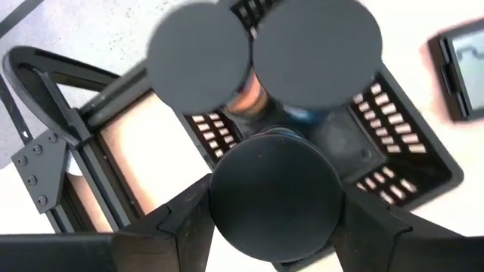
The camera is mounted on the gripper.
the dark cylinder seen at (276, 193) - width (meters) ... 0.044
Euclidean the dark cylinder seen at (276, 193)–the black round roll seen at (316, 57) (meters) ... 0.048
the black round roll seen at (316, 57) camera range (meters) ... 0.081
